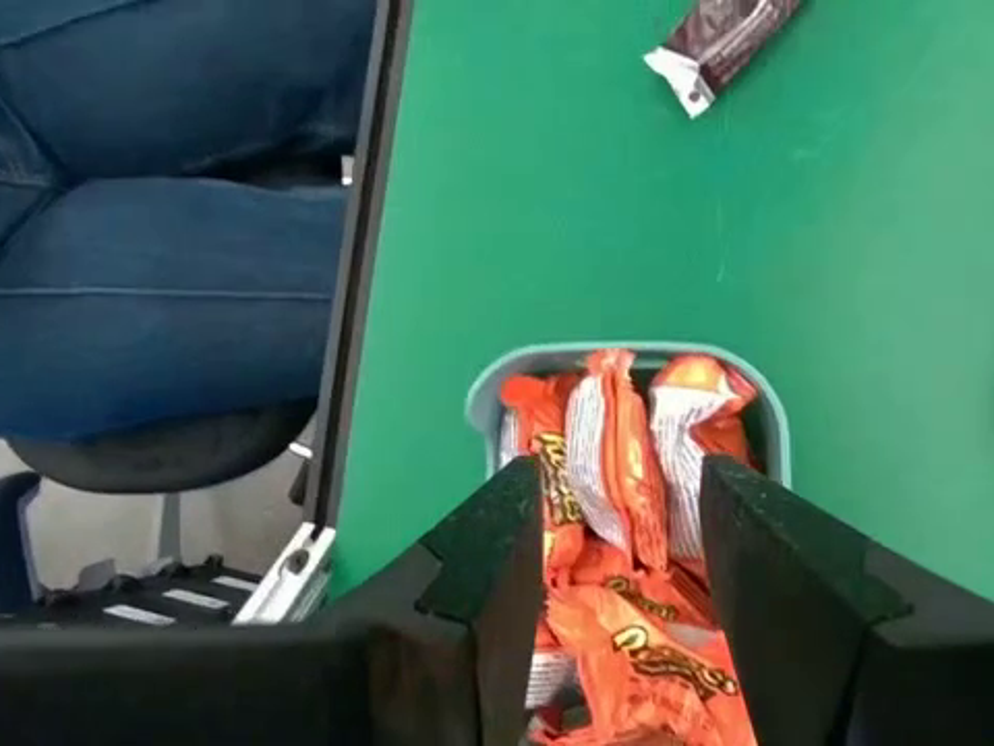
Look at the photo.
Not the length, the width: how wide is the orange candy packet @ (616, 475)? ~0.027 m
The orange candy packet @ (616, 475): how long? ~0.062 m
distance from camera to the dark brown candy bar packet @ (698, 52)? ~0.263 m
